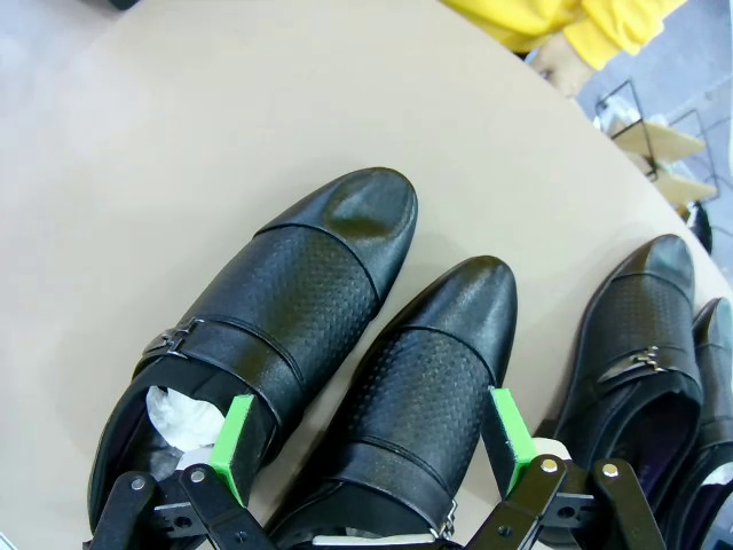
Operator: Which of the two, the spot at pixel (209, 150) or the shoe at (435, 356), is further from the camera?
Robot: Farther: the spot at pixel (209, 150)
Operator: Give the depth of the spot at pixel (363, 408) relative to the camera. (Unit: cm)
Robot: The depth is 20.3 cm.
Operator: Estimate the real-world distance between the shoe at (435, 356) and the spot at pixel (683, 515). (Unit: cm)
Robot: I'd say 21.7 cm.
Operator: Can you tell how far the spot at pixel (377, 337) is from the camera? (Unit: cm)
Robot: The camera is 24.7 cm from the spot at pixel (377, 337).
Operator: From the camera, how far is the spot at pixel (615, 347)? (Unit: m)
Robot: Maybe 0.236 m.
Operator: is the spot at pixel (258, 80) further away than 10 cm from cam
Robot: yes
